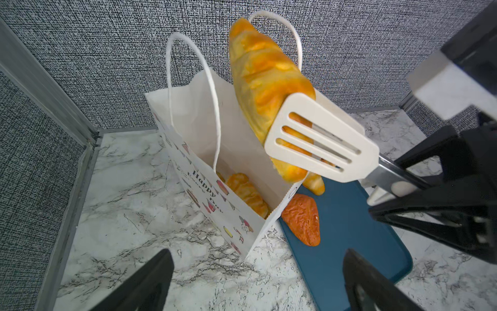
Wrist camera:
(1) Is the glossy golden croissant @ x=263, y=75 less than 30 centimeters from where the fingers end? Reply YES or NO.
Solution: YES
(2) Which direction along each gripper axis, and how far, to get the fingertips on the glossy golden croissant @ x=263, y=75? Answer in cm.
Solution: right by 0.8; up by 8.2; forward by 8.4
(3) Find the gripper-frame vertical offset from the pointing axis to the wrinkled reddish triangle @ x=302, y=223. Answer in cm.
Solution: down by 20.6
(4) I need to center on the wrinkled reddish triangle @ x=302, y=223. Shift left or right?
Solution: right
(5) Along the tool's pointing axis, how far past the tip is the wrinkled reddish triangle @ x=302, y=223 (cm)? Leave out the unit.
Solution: 22.3
